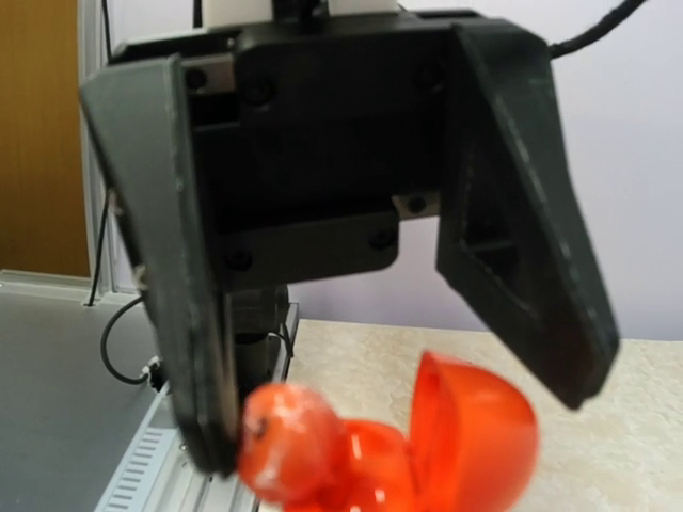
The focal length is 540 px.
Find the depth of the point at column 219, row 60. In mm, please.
122 mm
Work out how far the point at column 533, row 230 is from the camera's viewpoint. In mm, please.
91 mm
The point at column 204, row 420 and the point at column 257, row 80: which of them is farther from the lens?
the point at column 257, row 80
